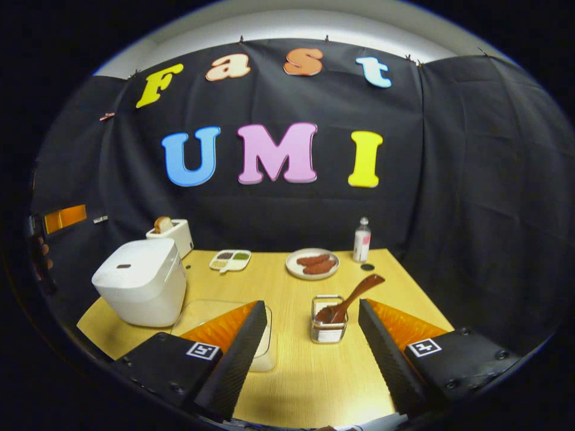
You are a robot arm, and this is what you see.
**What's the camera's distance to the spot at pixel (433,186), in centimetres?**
77.8 centimetres

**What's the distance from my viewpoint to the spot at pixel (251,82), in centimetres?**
70.5 centimetres

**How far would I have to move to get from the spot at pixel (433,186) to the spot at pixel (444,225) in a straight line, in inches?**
9.5 inches

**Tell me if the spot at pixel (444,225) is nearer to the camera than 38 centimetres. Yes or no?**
no

